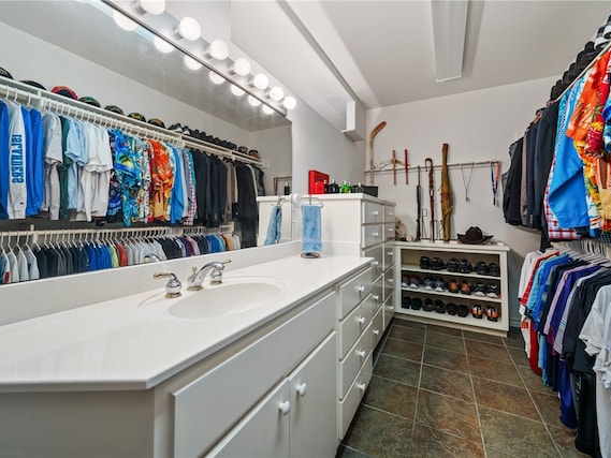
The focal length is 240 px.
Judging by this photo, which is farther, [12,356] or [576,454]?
[576,454]

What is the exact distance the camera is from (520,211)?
1.82 m

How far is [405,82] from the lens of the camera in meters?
2.63

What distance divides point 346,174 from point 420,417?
2232mm

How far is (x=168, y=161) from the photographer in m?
1.05

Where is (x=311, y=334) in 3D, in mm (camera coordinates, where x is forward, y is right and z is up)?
(893, 24, -384)

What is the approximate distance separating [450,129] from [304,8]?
2.13m

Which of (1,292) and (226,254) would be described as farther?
(226,254)

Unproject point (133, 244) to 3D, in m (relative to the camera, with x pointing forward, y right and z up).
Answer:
(0.93, -0.64, -0.06)

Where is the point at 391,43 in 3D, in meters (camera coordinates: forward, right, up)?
(2.05, 0.72, 1.56)

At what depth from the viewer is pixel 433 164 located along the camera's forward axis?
115 inches

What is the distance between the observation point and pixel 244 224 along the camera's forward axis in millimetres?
1411

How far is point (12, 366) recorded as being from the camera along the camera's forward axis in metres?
0.45

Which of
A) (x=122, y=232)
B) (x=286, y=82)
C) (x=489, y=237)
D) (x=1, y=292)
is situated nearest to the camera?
(x=1, y=292)

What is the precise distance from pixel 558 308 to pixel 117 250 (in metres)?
2.00

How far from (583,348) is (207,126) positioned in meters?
1.95

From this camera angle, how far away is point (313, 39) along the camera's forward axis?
192cm

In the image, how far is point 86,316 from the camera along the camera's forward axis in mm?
676

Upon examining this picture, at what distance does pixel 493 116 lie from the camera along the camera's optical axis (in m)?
2.69

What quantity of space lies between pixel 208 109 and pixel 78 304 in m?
0.97

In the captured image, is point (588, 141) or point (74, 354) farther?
point (588, 141)

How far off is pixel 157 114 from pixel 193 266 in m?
0.65

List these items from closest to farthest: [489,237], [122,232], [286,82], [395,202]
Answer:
[122,232]
[286,82]
[489,237]
[395,202]
